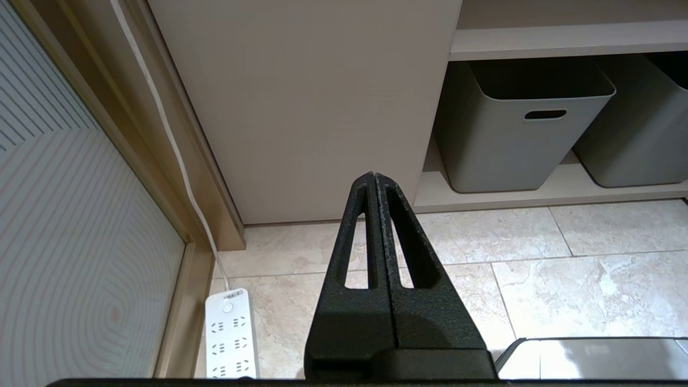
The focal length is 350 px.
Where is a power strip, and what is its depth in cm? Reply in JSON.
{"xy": [230, 337], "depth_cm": 68.1}
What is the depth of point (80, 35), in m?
0.388
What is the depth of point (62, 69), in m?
0.379
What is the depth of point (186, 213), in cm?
65.7
